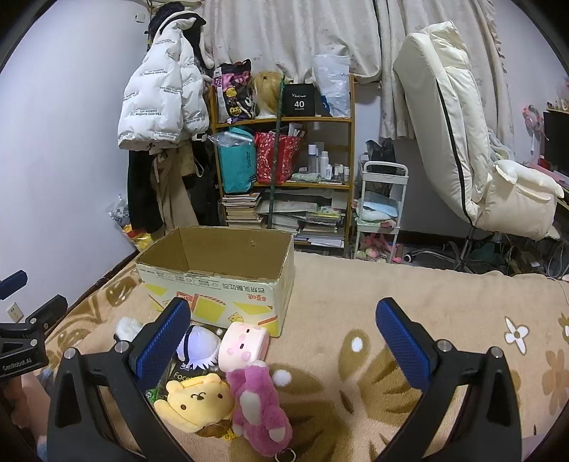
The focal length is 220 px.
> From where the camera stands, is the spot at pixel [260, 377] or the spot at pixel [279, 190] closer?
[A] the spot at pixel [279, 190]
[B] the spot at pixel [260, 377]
B
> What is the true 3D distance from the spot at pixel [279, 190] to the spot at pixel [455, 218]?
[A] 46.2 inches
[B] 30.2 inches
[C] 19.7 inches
A
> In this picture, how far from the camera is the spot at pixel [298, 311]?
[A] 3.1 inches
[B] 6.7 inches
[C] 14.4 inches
C
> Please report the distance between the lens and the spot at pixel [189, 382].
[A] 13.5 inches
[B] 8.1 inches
B
